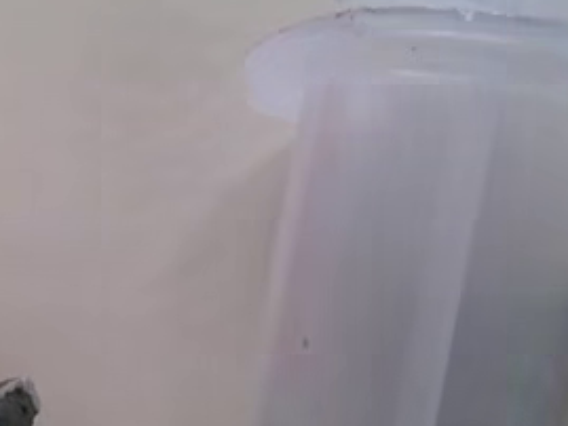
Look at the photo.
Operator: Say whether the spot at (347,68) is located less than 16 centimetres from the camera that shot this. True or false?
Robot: true
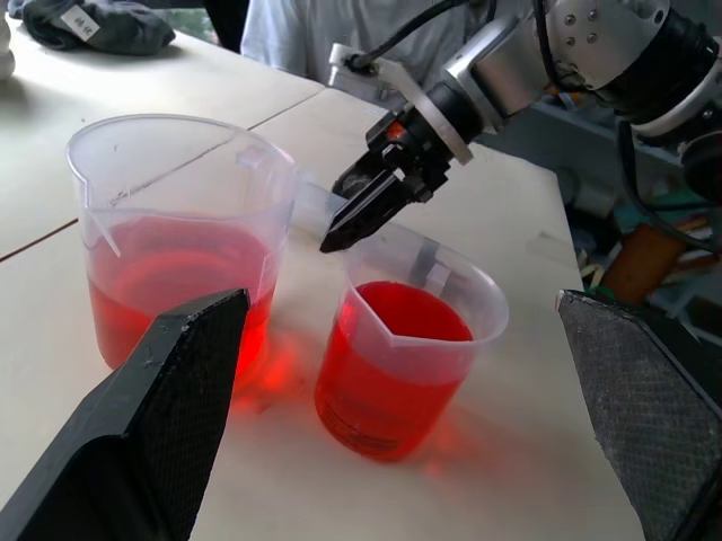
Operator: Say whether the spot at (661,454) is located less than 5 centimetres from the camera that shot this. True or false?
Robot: false
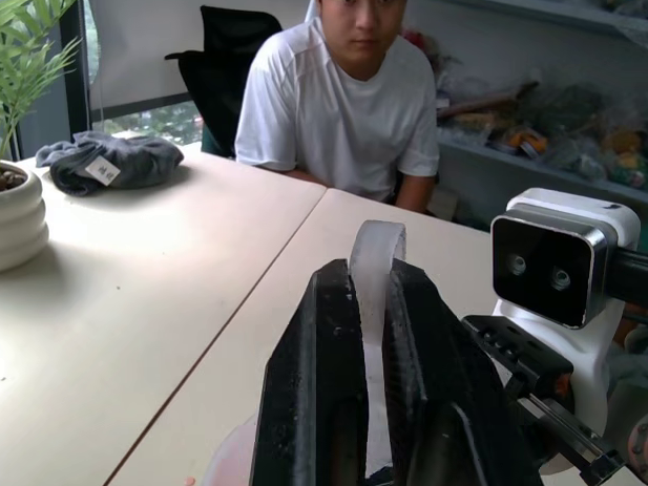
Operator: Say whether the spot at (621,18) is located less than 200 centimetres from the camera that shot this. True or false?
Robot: true
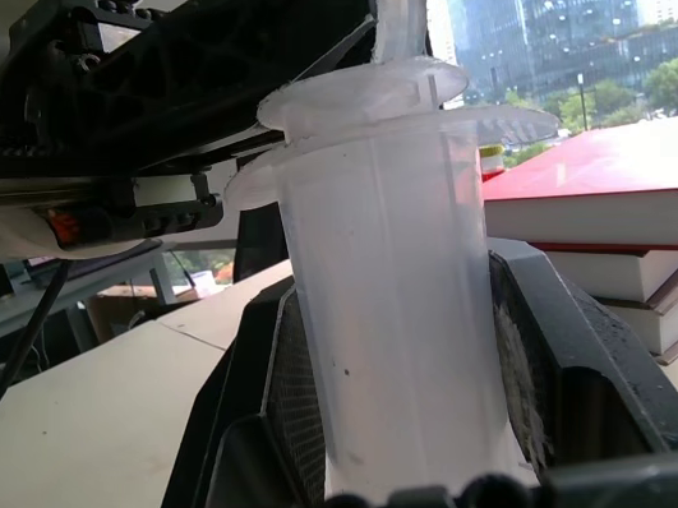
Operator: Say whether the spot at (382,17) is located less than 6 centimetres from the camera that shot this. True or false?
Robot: false
